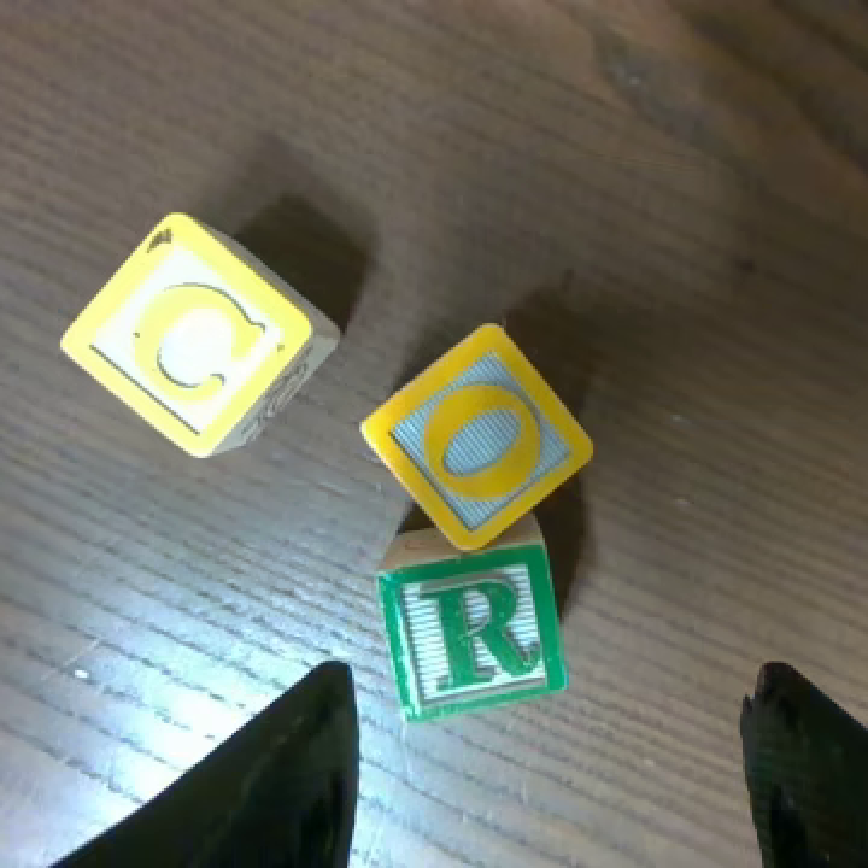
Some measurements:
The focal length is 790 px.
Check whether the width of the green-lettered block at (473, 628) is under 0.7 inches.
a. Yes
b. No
b
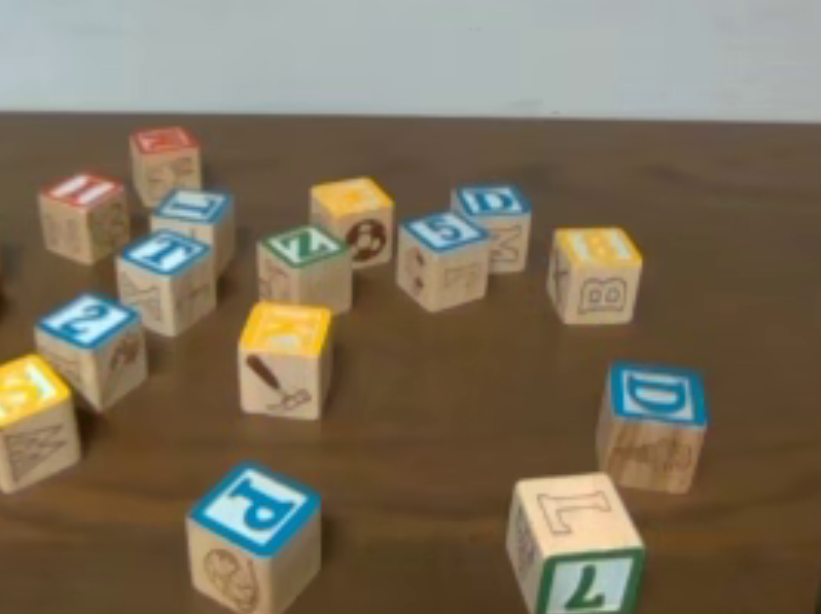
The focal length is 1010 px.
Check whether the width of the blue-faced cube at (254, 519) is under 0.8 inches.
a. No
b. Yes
a
